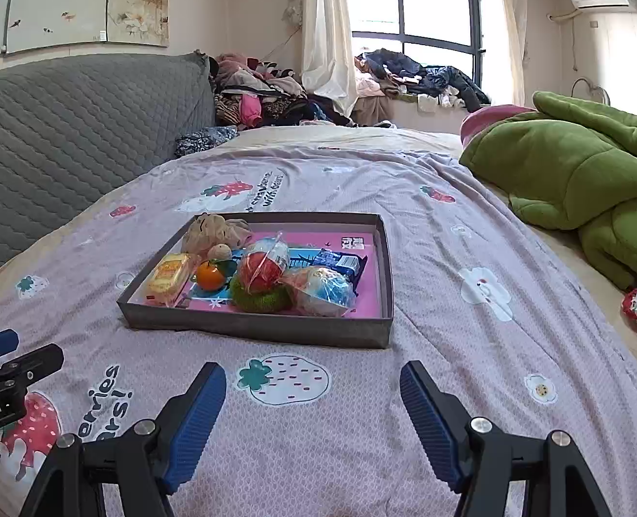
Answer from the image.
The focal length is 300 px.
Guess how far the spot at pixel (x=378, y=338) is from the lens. 0.259 metres
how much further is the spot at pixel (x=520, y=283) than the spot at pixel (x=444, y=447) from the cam 0.256 metres
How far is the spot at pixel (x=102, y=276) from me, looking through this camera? 0.366 metres
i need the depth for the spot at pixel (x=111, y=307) 0.312 metres
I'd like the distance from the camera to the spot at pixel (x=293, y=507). 0.133 metres
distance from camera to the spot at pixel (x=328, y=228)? 0.447 metres
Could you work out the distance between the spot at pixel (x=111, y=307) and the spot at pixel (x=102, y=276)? 0.089 metres
